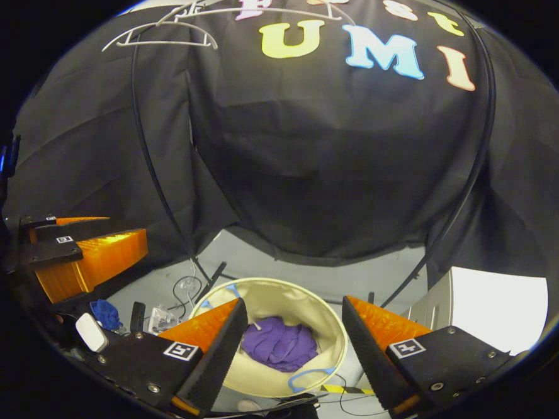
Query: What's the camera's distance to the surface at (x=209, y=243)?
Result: 49.1 inches
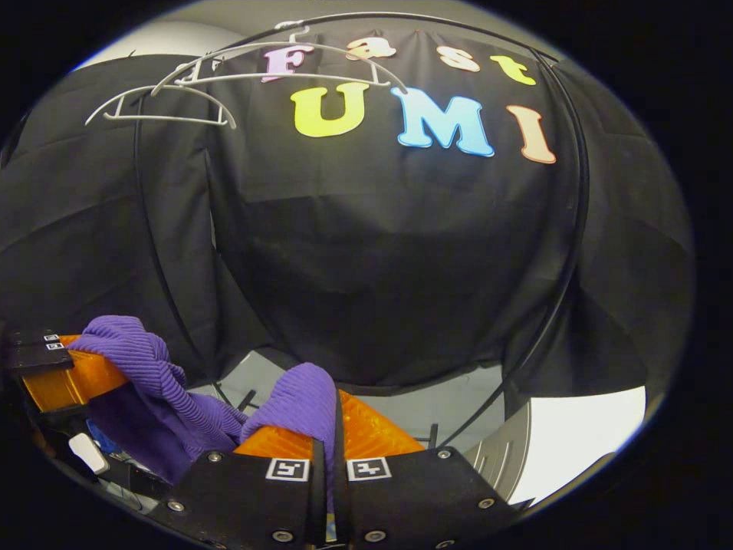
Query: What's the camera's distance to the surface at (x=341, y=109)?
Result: 28.0 inches
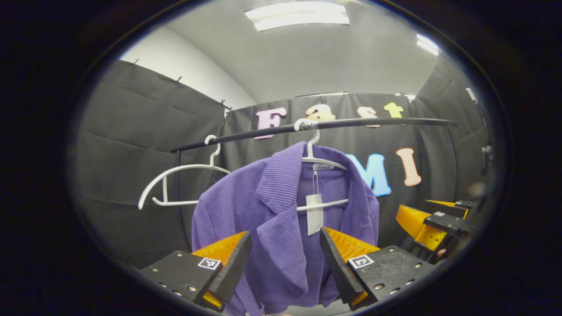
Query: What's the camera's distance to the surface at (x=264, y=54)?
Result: 65.6 inches
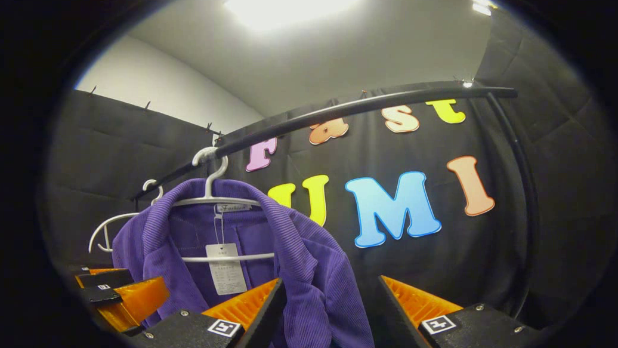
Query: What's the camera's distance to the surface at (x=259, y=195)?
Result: 10.0 inches
